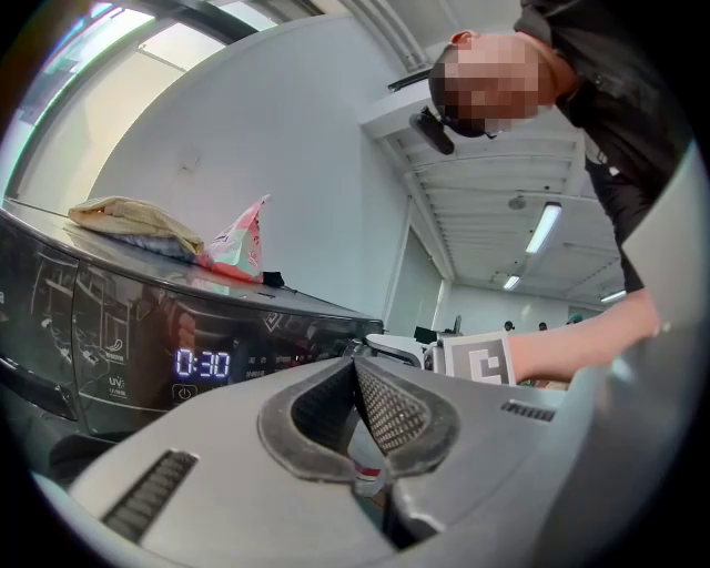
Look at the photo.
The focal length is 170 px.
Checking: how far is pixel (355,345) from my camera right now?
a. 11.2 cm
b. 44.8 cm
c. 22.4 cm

c.

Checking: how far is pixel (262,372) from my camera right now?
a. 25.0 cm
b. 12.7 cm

b.

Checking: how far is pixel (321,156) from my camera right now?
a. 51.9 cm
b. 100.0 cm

b.

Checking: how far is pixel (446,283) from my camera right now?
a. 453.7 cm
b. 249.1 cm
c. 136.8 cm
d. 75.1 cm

a.

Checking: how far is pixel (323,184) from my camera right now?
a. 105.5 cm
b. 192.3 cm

a.

